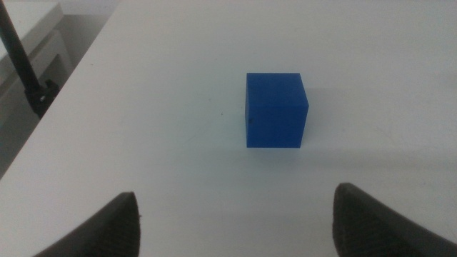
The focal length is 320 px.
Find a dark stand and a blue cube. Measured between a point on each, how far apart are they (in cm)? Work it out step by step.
Dark stand: pixel (26, 71), depth ≈ 43.3 cm
Blue cube: pixel (275, 109), depth ≈ 25.7 cm
Difference across the image ≈ 31.6 cm
Depth difference = 43.3 − 25.7 = 17.6 cm
Distance = √(difference across the image² + depth difference²) = √(31.6² + 17.6²) = 36.2 cm
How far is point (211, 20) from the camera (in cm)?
49.4
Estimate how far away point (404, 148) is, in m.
0.285
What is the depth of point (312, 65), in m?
0.392
